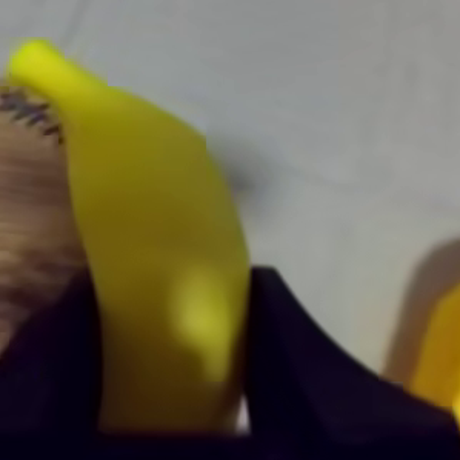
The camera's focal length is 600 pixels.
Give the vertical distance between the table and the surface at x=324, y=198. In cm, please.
0.0
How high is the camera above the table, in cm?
38.0
